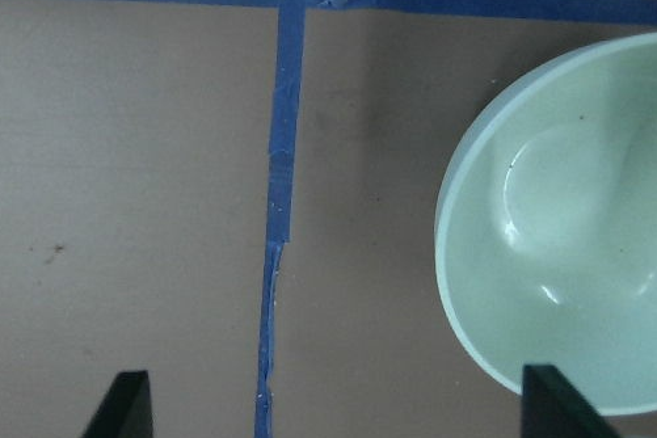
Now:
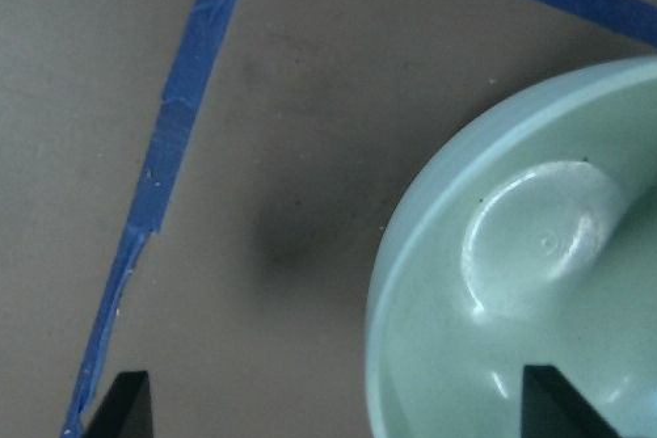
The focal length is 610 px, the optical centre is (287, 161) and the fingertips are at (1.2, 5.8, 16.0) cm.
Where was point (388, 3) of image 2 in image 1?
[403, 50]
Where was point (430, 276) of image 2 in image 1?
[479, 228]
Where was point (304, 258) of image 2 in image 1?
[392, 238]
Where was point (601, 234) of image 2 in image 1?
[611, 169]
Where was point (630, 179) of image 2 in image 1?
[623, 123]
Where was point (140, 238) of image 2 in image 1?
[278, 248]
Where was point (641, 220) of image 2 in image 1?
[643, 151]
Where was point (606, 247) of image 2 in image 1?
[619, 177]
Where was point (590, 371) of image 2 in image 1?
[632, 273]
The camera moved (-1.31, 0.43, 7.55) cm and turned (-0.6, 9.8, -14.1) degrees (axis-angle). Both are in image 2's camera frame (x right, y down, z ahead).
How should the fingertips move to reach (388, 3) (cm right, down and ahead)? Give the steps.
In image 1: (403, 50)
Lens distortion: small
Corrected for the turn = (403, 50) rotated by (0.6, -9.8, 14.1) degrees = (322, 64)
Shift in x = 322 - 388 = -66 px
Pixels from centre = 322 - 287 = 35 px
Depth = (focal length · move right - pixels from centre · move ahead) / shift = (610 · (-1.31) - 35 · 7.55) / (-66) = (-799.1 - 264.25) / (-66) = -1063.35 / (-66) = 16.1 cm
Right of the camera = (x - centre x) · depth / focal length = (388 - 287) · 16.1 / 610 = 2.7 cm
Down from the camera = (y - centre y) · depth / focal length = (3 - 161) · 16.1 / 610 = -4.2 cm
Offset = (right, down, depth) - fingertips = (2.7, -4.2, 16.1) - (1.2, 5.8, 16.0) = (1.5, -10.0, 0.1) cm
Between the fingers? no
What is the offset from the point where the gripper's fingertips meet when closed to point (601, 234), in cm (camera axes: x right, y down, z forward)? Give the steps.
In image 1: (611, 169)
Lens distortion: small
Corrected for the turn = (611, 169) rotated by (0.6, -9.8, 14.1) degrees = (478, 223)
Shift in x = 478 - 601 = -123 px
Pixels from centre = 478 - 287 = 191 px
Depth = (focal length · move right - pixels from centre · move ahead) / shift = (610 · (-1.31) - 191 · 7.55) / (-123) = (-799.1 - 1442.05) / (-123) = -2241.15 / (-123) = 18.2 cm
Right of the camera = (x - centre x) · depth / focal length = (601 - 287) · 18.2 / 610 = 9.4 cm
Down from the camera = (y - centre y) · depth / focal length = (234 - 161) · 18.2 / 610 = 2.2 cm
Offset = (right, down, depth) - fingertips = (9.4, 2.2, 18.2) - (1.2, 5.8, 16.0) = (8.2, -3.6, 2.2) cm
Between the fingers? no
